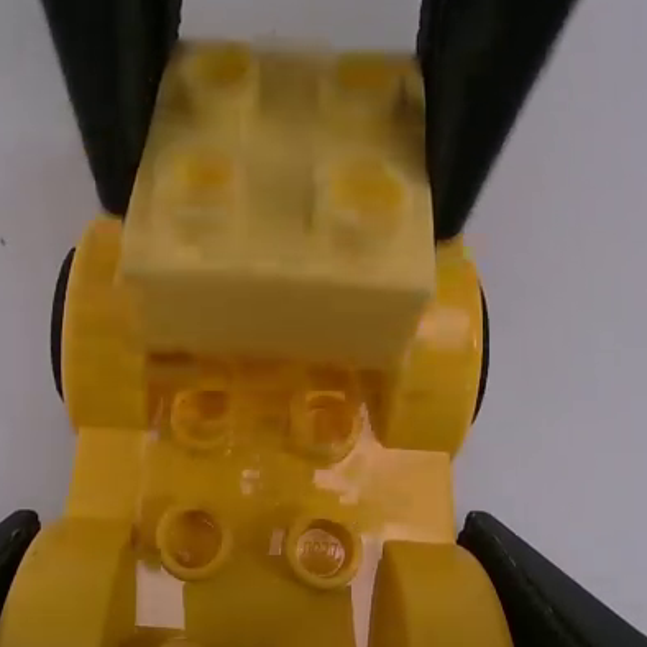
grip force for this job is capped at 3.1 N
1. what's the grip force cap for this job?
3.1 N
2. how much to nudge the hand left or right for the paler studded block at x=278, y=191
Right 0.4 cm.
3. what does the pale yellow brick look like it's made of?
plastic
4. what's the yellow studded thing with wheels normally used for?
playing and building
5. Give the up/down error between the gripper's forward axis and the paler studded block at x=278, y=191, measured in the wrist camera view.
Up 5.4 cm.
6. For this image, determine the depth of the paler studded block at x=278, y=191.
7.1 cm.
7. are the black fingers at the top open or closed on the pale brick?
closed on it
